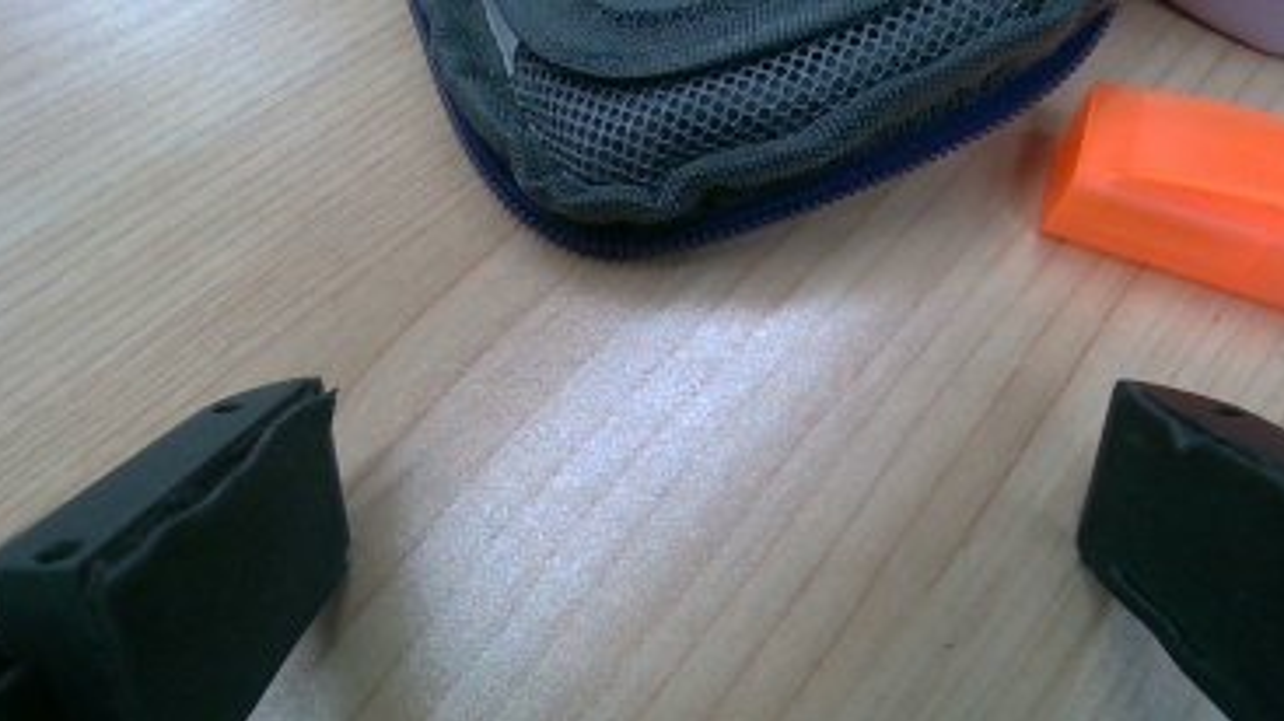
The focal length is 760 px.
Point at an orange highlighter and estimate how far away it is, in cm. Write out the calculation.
Position in the image: (1243, 201)
Edge pixels: (1216, 290), (1268, 112)
Apparent span = √((1268 − 1216)² + (290 − 112)²) = 185 px
Real span ≈ 2.5 cm
Depth = focal length × real span ÷ apparent span = 760 × 2.5 ÷ 185 = 10.3 cm
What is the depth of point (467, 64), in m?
0.116
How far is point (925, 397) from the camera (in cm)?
10.5
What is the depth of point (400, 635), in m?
0.092
